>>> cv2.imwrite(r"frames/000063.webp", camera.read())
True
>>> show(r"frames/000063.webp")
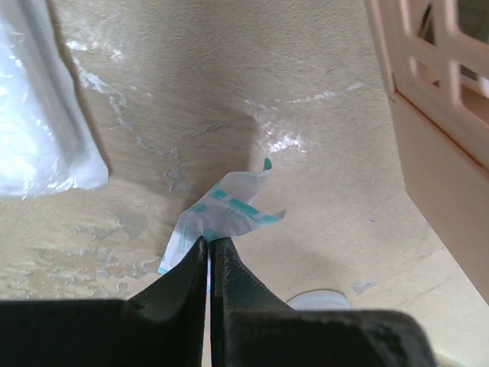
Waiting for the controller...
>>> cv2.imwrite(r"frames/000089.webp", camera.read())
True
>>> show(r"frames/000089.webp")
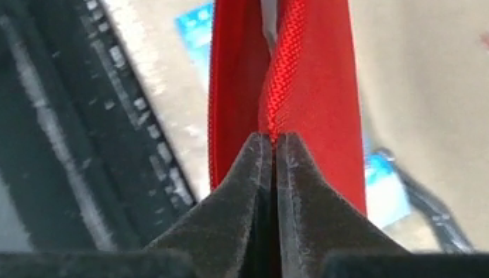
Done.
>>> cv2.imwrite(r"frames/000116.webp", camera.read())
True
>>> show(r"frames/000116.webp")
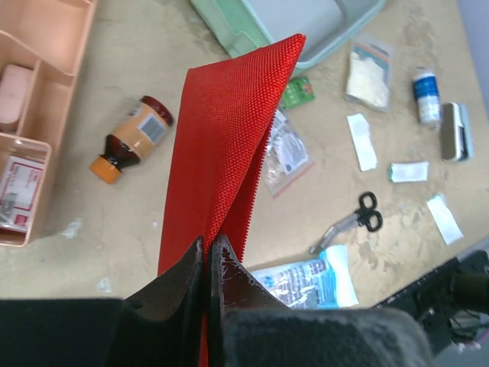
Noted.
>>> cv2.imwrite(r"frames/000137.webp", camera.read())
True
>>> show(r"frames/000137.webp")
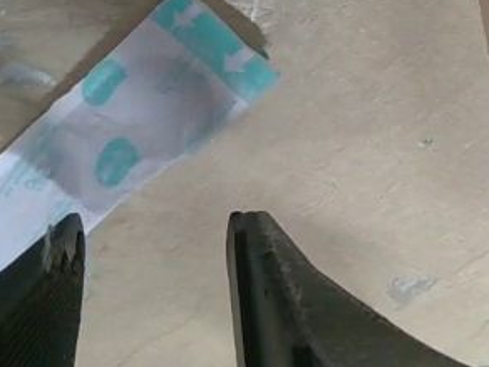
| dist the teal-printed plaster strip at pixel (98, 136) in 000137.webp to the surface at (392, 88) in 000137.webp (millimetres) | 68 |
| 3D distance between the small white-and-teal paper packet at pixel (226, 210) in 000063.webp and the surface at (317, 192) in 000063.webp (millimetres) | 48 |
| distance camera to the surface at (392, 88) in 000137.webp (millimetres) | 166 |
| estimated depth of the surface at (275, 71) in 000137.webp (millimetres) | 153 |
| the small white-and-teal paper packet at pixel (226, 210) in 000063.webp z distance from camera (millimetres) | 135 |
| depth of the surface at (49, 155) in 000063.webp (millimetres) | 109 |
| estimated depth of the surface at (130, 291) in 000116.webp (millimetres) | 355 |
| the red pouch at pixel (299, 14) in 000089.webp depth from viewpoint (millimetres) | 157 |
